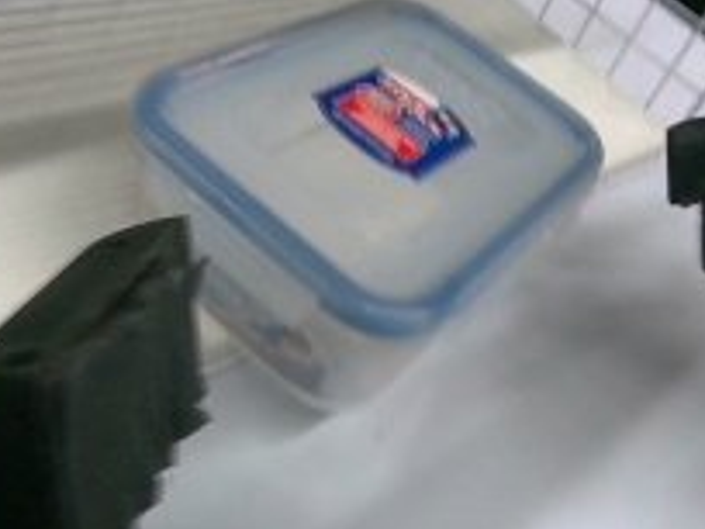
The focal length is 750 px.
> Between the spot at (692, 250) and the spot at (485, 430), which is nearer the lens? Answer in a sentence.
Pretty sure it's the spot at (485, 430).
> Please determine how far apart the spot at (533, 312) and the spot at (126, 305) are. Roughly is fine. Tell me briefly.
Close to 206 millimeters.
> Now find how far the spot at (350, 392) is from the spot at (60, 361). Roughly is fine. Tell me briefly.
About 126 millimeters.
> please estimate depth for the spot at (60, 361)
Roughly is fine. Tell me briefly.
Around 67 millimeters.
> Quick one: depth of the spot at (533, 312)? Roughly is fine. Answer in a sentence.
That's 265 millimeters.
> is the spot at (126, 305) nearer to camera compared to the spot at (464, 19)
yes
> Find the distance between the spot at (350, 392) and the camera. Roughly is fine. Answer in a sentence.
The camera is 187 millimeters from the spot at (350, 392).
